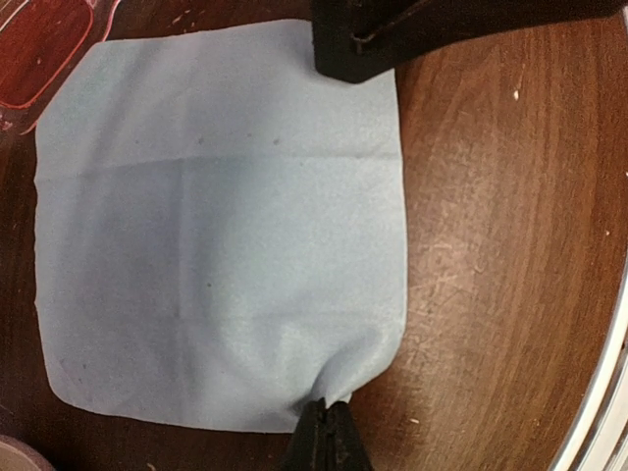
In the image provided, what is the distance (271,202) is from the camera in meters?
0.097

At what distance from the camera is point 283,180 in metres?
0.097

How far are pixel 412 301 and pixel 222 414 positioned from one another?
0.232 ft

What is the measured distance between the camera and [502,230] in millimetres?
98

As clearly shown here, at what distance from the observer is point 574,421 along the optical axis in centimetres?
9.6

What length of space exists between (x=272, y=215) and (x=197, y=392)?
0.203ft

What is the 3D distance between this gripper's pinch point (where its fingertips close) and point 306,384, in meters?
0.012

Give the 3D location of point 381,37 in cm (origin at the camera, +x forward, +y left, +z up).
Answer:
(7.3, -1.5, 5.4)

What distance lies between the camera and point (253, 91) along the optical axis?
0.321 feet

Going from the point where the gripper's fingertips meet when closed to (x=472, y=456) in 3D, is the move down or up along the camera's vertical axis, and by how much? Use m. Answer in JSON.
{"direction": "down", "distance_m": 0.024}

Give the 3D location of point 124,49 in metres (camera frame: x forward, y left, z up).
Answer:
(0.098, 0.077, 0.077)

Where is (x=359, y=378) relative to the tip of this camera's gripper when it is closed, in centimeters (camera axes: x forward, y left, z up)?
(0.1, -1.0, 1.3)

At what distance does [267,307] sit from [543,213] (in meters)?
0.098

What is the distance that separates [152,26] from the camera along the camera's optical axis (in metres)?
0.098

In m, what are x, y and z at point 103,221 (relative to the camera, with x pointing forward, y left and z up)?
(0.096, 0.075, 0.008)

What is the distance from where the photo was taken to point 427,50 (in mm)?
71

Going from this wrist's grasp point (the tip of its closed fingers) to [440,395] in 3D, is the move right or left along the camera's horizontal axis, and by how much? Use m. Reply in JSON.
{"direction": "right", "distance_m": 0.038}

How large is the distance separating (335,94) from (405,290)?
0.214ft

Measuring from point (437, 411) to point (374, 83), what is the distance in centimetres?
11.0

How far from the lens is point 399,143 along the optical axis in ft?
0.322

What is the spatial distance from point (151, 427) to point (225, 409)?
0.031m

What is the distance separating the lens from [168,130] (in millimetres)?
97
